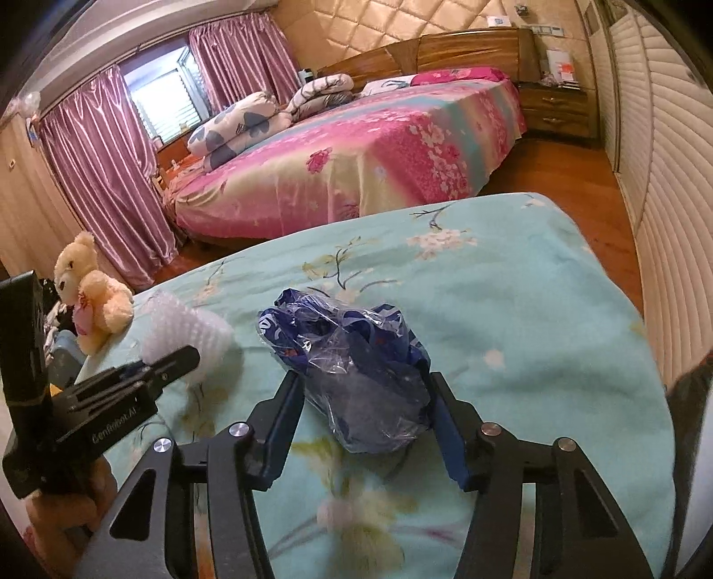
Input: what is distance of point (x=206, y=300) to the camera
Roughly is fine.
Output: 26 cm
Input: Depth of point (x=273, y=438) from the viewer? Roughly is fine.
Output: 7 cm
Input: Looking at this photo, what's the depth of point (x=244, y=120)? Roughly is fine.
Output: 106 cm
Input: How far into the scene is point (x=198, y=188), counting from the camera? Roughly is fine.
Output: 96 cm
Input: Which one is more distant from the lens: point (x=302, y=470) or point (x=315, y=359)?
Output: Point (x=302, y=470)
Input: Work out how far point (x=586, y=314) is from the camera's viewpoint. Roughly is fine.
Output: 12 cm
